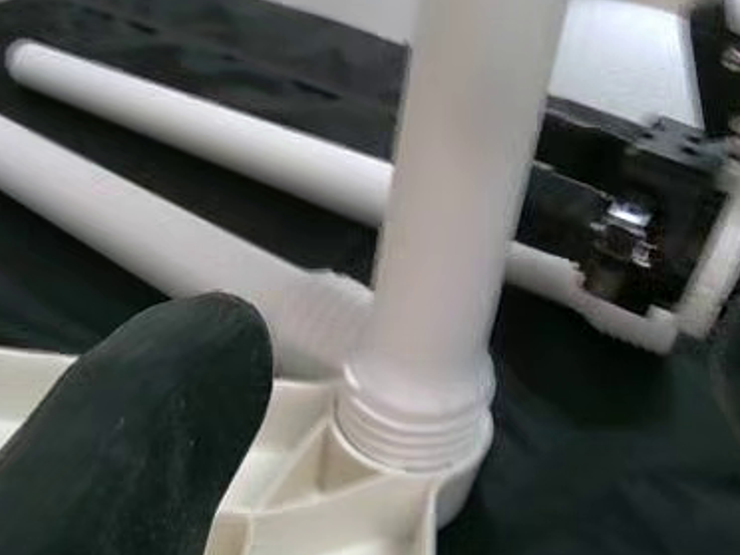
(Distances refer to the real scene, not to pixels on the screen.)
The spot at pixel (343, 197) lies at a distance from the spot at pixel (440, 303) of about 18.3 centimetres.
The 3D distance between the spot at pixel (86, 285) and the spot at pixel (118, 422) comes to 33.1 centimetres.
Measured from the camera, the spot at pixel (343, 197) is 42.5 centimetres away.
